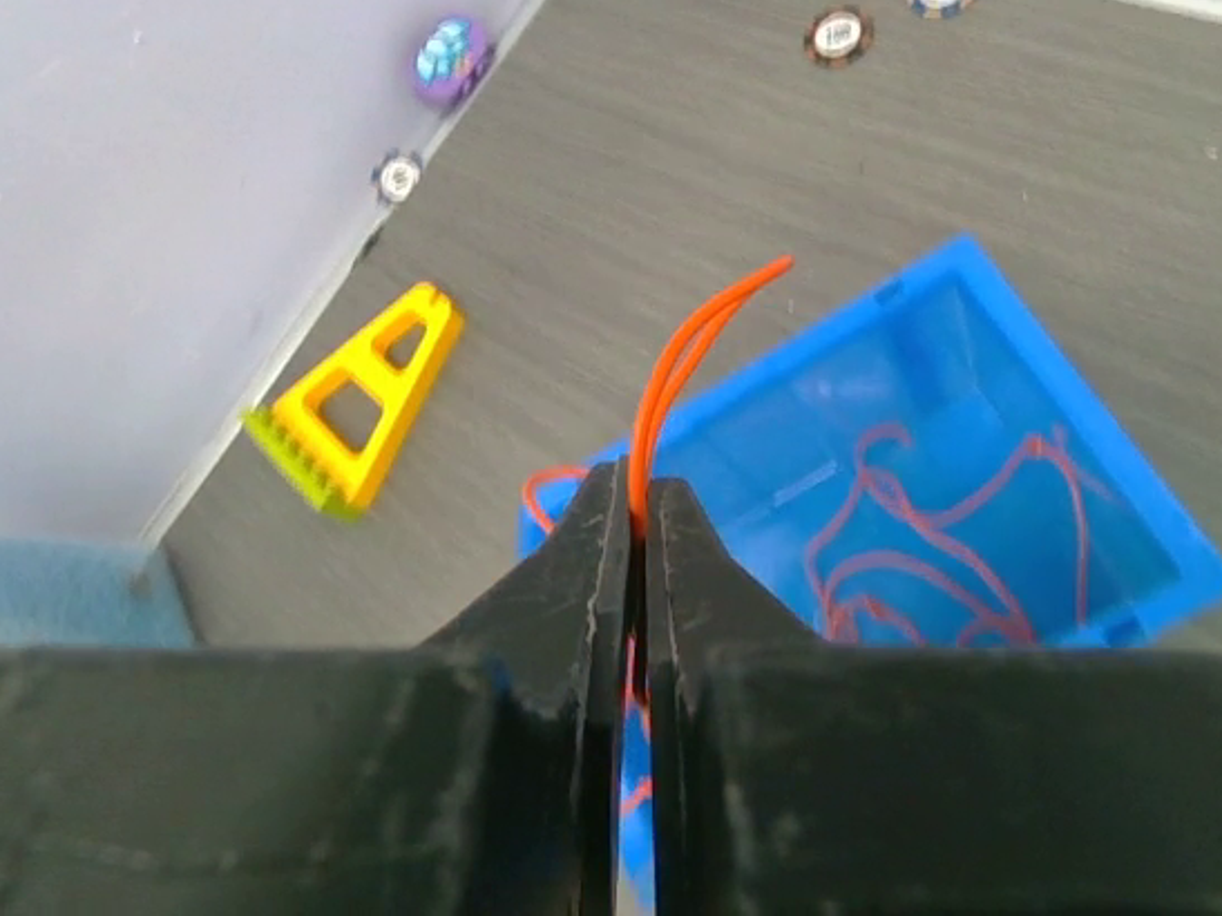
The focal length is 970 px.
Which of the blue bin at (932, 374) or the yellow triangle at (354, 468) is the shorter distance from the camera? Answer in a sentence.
Measured from the camera, the closer of the blue bin at (932, 374) and the yellow triangle at (354, 468) is the blue bin.
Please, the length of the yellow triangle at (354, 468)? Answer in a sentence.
The longest measurement of the yellow triangle at (354, 468) is around 131 mm.
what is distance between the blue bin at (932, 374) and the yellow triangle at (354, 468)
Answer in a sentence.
Taking depth into account, the blue bin at (932, 374) and the yellow triangle at (354, 468) are 322 mm apart.
